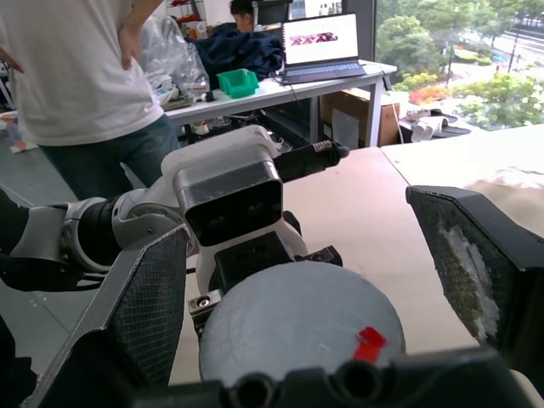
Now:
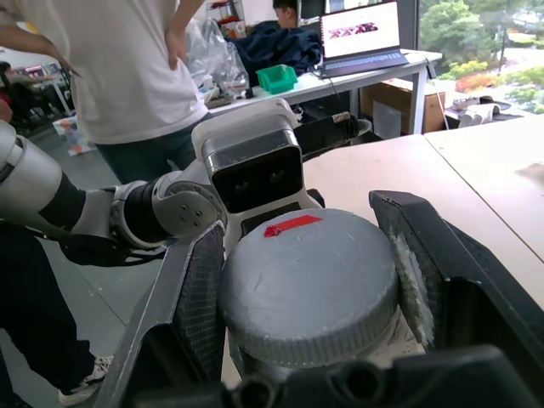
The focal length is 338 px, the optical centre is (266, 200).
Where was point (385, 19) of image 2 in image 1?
[344, 29]
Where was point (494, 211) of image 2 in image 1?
hidden
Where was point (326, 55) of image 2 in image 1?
[288, 62]
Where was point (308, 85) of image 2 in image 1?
[269, 91]
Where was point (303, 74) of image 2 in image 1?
[264, 79]
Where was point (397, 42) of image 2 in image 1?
[355, 53]
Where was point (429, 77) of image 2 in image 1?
[385, 89]
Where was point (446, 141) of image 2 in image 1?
[402, 155]
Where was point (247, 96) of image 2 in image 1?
[208, 99]
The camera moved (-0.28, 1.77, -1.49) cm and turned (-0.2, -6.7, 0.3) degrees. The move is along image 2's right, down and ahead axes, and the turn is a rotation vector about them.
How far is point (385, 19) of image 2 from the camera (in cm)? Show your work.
In image 1: (344, 29)
Lens distortion: small
Corrected for the turn = (344, 29) rotated by (0.2, 6.7, -0.3) degrees = (386, 21)
Disparity in y = 21 - 19 = 2 px, too small to triangulate
Depth by eye ≈ 132.4 cm
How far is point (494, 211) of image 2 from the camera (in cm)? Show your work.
In image 1: hidden, so can't triangulate
Depth by eye ≈ 39.7 cm
